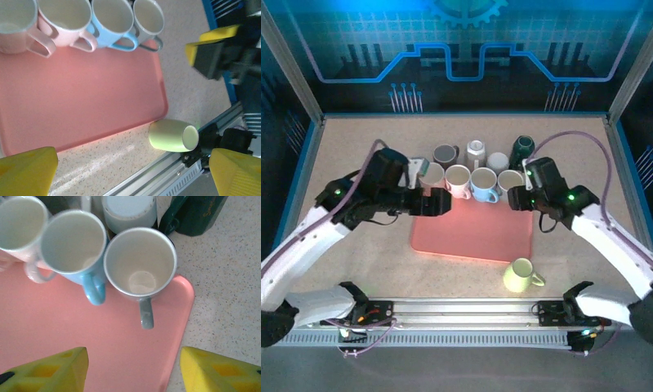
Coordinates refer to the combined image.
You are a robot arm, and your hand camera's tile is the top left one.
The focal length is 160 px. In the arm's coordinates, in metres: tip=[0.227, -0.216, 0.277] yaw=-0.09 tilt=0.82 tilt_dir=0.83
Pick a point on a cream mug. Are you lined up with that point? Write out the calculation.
Cream mug: at (16, 20)
Spot straight below the gripper: (61, 131)
Offset right in the picture ≈ -0.080 m
Offset up in the picture ≈ 0.149 m
Picture right, in the arm's axes = (cos(yaw), sin(yaw)) = (cos(-0.09), sin(-0.09)) = (0.996, -0.090)
Picture up, in the arm's axes = (-sin(yaw), cos(yaw)) = (0.090, 0.996)
Move = offset right × picture right + offset up × picture up = -0.080 × (0.996, -0.090) + 0.149 × (0.090, 0.996) = (-0.066, 0.156) m
Target = tip + move = (0.227, -0.216) + (-0.066, 0.156) = (0.161, -0.060) m
Length of the move = √((-0.066)² + 0.156²) = 0.169 m
Lined up (within 0.02 m)? 0.169 ≥ 0.02, so no
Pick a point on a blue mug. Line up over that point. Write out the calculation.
Blue mug: at (112, 18)
Spot straight below the gripper: (61, 131)
Offset right in the picture ≈ 0.064 m
Offset up in the picture ≈ 0.217 m
Picture right, in the arm's axes = (cos(yaw), sin(yaw)) = (cos(-0.09), sin(-0.09)) = (0.996, -0.090)
Picture up, in the arm's axes = (-sin(yaw), cos(yaw)) = (0.090, 0.996)
Move = offset right × picture right + offset up × picture up = 0.064 × (0.996, -0.090) + 0.217 × (0.090, 0.996) = (0.083, 0.210) m
Target = tip + move = (0.227, -0.216) + (0.083, 0.210) = (0.310, -0.006) m
Length of the move = √(0.083² + 0.210²) = 0.226 m
Lined up to begin with (within 0.02 m)? 0.226 ≥ 0.02, so no
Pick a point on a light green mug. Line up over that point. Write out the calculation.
Light green mug: at (173, 135)
Spot straight below the gripper: (61, 131)
Offset right in the picture ≈ 0.222 m
Offset up in the picture ≈ -0.009 m
Picture right, in the arm's axes = (cos(yaw), sin(yaw)) = (cos(-0.09), sin(-0.09)) = (0.996, -0.090)
Picture up, in the arm's axes = (-sin(yaw), cos(yaw)) = (0.090, 0.996)
Move = offset right × picture right + offset up × picture up = 0.222 × (0.996, -0.090) + (-0.009) × (0.090, 0.996) = (0.220, -0.029) m
Target = tip + move = (0.227, -0.216) + (0.220, -0.029) = (0.447, -0.245) m
Length of the move = √(0.220² + (-0.029)²) = 0.222 m
Lined up to begin with (within 0.02 m)? 0.222 ≥ 0.02, so no
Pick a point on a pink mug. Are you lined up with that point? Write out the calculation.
Pink mug: at (65, 16)
Spot straight below the gripper: (61, 131)
Offset right in the picture ≈ -0.019 m, ignoring height (the point only appears right of the landing spot because of the viewpoint)
Offset up in the picture ≈ 0.191 m
Picture right, in the arm's axes = (cos(yaw), sin(yaw)) = (cos(-0.09), sin(-0.09)) = (0.996, -0.090)
Picture up, in the arm's axes = (-sin(yaw), cos(yaw)) = (0.090, 0.996)
Move = offset right × picture right + offset up × picture up = -0.019 × (0.996, -0.090) + 0.191 × (0.090, 0.996) = (-0.002, 0.192) m
Target = tip + move = (0.227, -0.216) + (-0.002, 0.192) = (0.225, -0.024) m
Length of the move = √((-0.002)² + 0.192²) = 0.192 m
Lined up (within 0.02 m)? 0.192 ≥ 0.02, so no
